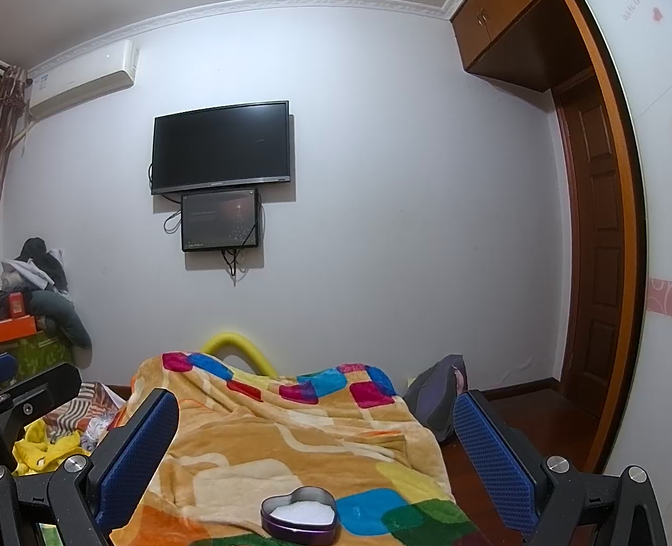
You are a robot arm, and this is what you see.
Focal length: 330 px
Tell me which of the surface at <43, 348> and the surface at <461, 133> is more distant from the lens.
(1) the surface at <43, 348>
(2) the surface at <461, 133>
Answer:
(2)
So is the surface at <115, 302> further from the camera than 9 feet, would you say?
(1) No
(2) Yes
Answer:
(1)
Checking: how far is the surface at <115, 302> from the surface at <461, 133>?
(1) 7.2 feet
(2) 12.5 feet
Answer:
(1)
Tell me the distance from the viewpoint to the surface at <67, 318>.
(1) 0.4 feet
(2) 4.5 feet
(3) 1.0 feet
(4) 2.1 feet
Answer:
(2)
